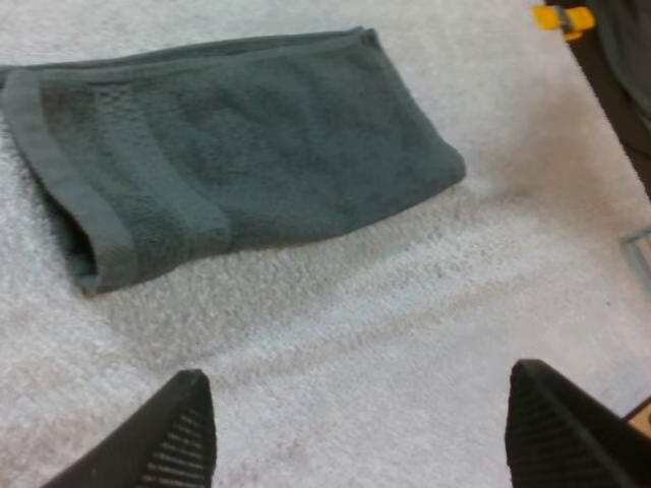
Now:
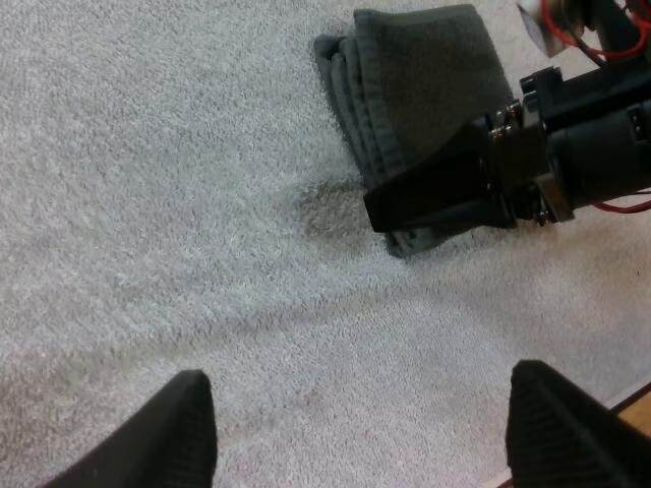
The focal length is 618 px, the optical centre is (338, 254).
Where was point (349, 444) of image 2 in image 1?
out of view
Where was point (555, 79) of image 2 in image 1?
moved
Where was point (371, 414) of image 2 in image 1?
[355, 462]
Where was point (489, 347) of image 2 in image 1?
[467, 386]
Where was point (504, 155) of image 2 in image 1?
moved
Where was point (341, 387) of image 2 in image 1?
[322, 437]
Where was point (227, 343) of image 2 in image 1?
hidden
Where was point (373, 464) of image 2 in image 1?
out of view
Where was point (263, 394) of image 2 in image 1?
[245, 450]
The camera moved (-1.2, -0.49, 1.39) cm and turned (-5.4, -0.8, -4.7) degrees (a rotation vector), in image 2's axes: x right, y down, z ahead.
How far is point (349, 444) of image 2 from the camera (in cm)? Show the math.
Match in image 1: out of view, so can't triangulate
Estimated depth ≈ 32.9 cm
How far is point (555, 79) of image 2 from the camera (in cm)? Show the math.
Match in image 1: it moved, so can't triangulate
Estimated depth ≈ 27.4 cm
